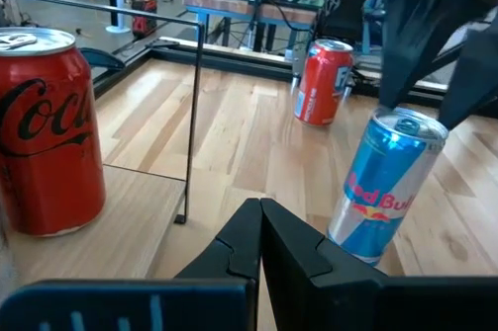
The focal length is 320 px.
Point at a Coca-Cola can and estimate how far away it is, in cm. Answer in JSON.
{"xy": [33, 125], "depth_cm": 16.6}
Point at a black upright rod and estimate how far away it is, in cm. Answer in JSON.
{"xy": [193, 125], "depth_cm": 24.9}
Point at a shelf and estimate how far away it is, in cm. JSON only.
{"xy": [143, 191], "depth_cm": 26.7}
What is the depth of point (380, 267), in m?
0.29
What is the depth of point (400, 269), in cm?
28.9
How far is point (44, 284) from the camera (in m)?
0.04
